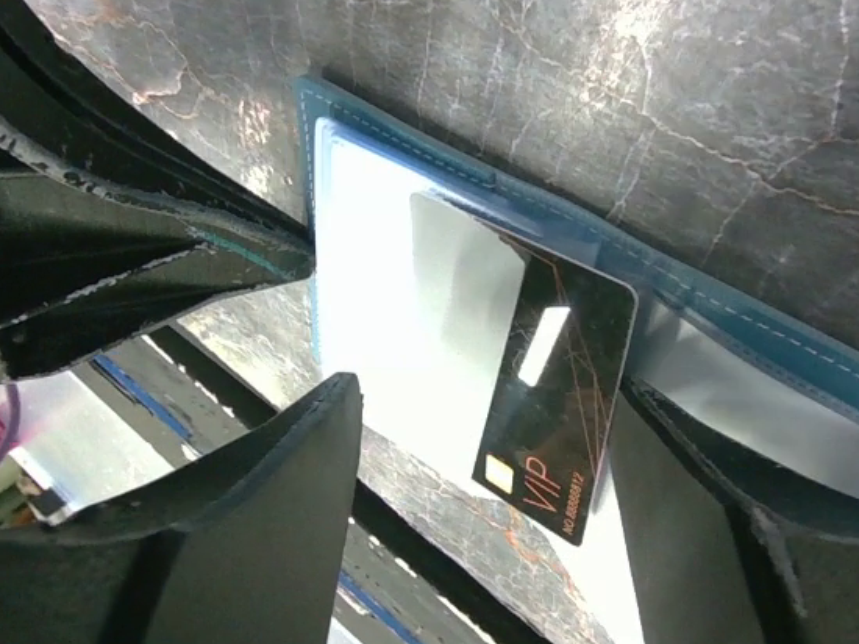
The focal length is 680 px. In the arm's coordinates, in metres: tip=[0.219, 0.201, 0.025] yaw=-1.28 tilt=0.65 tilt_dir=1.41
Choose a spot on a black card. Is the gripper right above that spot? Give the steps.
Black card: at (564, 355)
Going straight down, the gripper lands at: (507, 362)
Offset right in the picture ≈ 0.014 m
Offset up in the picture ≈ 0.009 m
Picture right, in the arm's axes = (cos(yaw), sin(yaw)) = (cos(-1.28), sin(-1.28)) = (0.287, -0.958)
Picture up, in the arm's axes = (-sin(yaw), cos(yaw)) = (0.958, 0.287)
Move = offset right × picture right + offset up × picture up = 0.014 × (0.287, -0.958) + 0.009 × (0.958, 0.287) = (0.013, -0.011) m
Goal = tip + move = (0.219, 0.201) + (0.013, -0.011) = (0.232, 0.190) m
Distance to move = √(0.013² + (-0.011)²) = 0.017 m
Lined up (within 0.02 m)? 0.017 < 0.02, so yes
